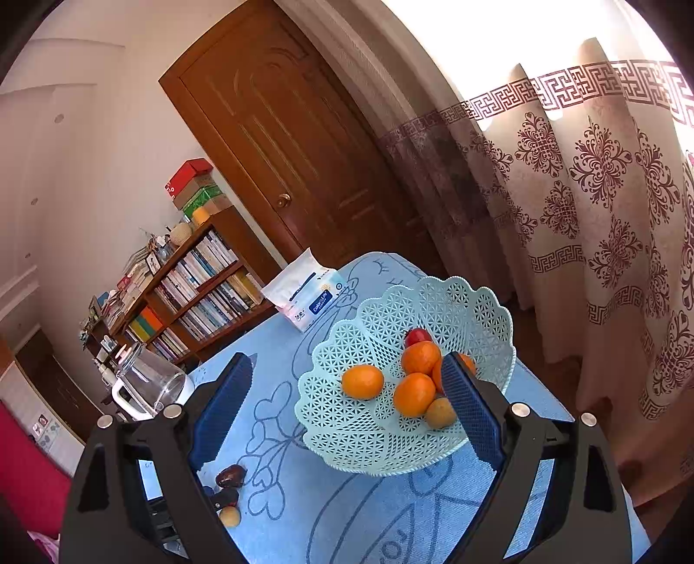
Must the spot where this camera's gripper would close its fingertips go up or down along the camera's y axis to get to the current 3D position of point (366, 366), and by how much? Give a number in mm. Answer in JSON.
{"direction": "down", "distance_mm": 48}

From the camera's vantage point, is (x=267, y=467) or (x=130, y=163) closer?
(x=267, y=467)

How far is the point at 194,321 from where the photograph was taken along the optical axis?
4.990 ft

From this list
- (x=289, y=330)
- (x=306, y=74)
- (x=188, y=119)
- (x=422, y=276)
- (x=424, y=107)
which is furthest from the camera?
(x=188, y=119)

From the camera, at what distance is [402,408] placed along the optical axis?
8.25 inches

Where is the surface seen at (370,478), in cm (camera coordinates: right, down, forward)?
(2.4, 17.3, 19.1)

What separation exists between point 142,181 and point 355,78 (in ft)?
4.67

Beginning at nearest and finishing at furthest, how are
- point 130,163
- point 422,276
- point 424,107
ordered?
point 422,276
point 424,107
point 130,163

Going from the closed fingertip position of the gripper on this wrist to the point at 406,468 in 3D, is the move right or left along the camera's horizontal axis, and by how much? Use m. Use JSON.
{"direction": "right", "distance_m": 0.040}

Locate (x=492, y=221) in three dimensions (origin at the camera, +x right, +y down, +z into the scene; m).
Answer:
(0.524, -0.220, 0.819)

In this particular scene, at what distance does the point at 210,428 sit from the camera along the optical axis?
2.82 inches

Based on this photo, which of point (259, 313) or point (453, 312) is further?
point (259, 313)

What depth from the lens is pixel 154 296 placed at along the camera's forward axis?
1432 millimetres

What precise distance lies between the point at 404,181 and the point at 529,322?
0.78m

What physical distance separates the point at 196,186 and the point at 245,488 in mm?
1330

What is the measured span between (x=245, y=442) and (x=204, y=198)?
4.044 ft

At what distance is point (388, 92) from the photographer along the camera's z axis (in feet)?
2.25

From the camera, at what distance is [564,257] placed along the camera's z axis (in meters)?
0.49

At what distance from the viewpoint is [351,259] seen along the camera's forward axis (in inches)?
57.12

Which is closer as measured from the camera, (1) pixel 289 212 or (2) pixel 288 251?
(1) pixel 289 212

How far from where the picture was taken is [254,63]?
0.97 metres

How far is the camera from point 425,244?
1.38 m

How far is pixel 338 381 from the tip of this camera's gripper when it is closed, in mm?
177

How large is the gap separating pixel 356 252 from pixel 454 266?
1.892ft

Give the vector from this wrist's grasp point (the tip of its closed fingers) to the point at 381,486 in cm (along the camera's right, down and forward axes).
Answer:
(3.1, 13.6, 5.0)

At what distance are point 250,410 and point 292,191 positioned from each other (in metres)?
1.16

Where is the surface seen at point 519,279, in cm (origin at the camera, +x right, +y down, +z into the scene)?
(67.1, -1.8, 86.5)
